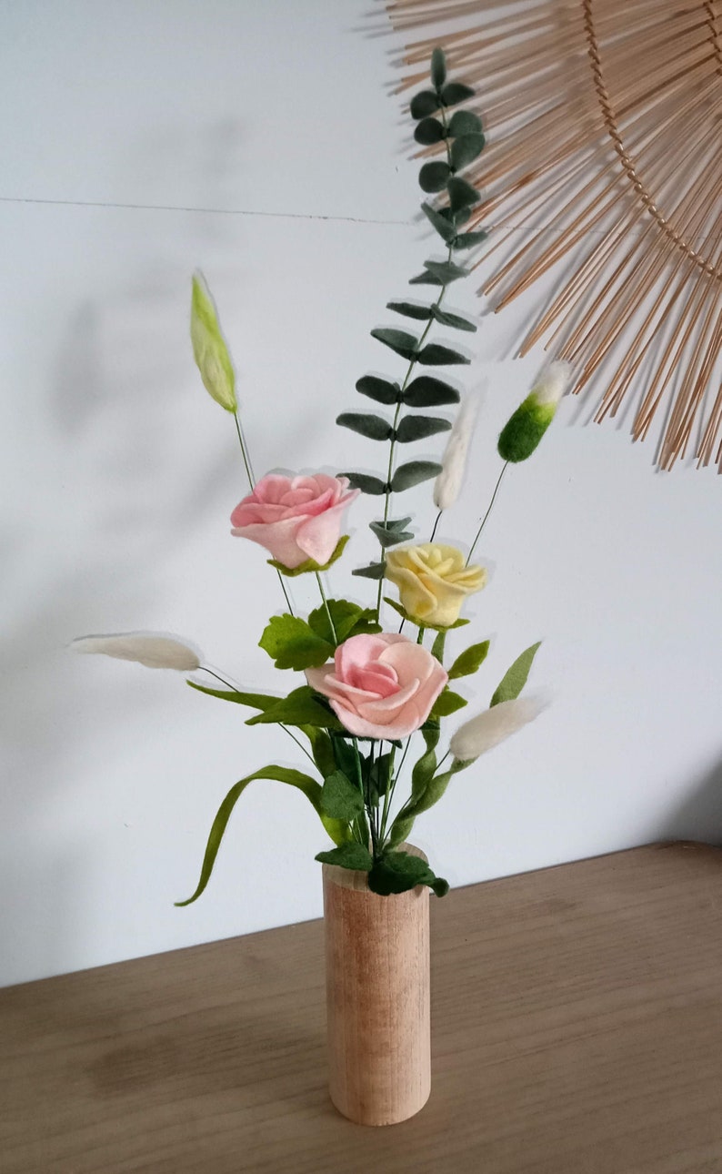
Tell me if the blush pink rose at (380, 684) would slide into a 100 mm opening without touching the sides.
Yes.
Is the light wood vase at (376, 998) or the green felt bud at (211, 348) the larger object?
I think the light wood vase.
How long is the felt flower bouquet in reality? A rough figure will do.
It's 403 mm long.
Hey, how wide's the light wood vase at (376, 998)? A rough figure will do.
About 51 mm, judging by the image.
